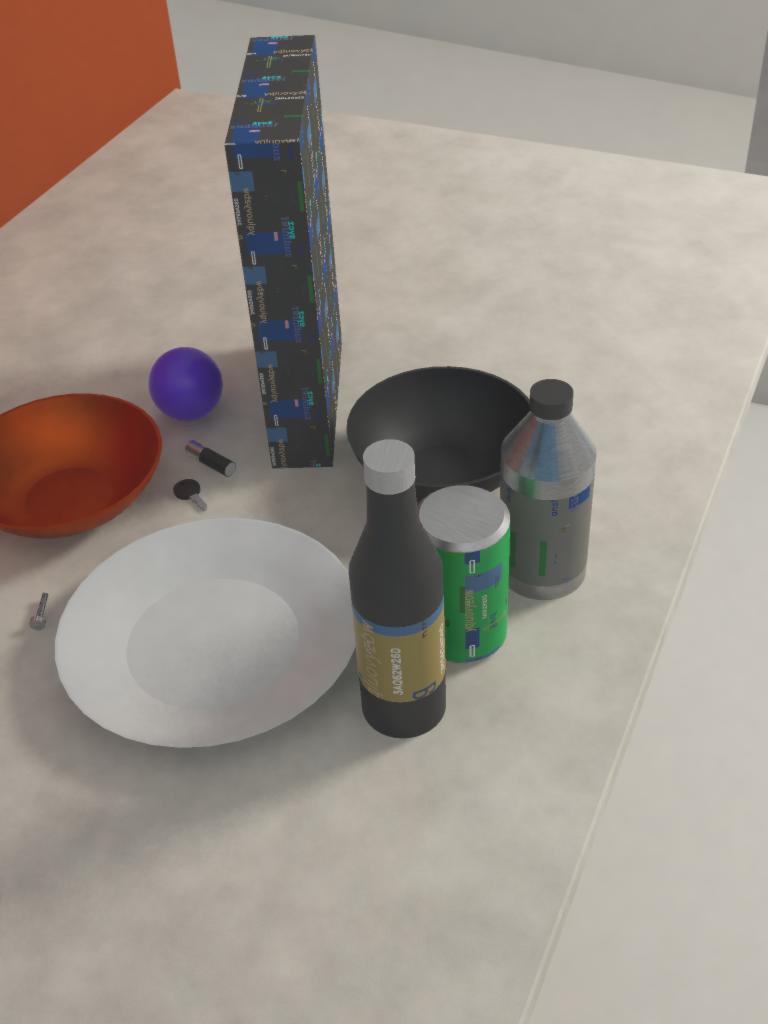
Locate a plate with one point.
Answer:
[206, 633]

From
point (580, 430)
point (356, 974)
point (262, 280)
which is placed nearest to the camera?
point (356, 974)

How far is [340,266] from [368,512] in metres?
0.627

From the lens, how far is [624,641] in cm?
90.5

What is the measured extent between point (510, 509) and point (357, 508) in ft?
0.570

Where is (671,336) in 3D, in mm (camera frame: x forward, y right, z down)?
(1184, 277, -169)

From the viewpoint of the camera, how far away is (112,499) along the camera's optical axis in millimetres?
1043

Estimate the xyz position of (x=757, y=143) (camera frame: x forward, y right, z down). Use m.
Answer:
(2.092, 0.636, -0.628)

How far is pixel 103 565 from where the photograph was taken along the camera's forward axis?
0.956 m

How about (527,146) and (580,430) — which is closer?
(580,430)

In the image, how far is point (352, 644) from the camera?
34.80 inches

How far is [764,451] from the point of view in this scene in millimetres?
2325

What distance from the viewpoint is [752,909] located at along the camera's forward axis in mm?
1644

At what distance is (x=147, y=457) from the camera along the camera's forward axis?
3.436ft

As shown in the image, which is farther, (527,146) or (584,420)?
(527,146)

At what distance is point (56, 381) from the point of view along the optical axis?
3.871 ft

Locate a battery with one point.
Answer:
(210, 458)

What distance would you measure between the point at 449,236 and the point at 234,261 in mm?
235

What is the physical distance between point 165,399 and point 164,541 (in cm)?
16.4
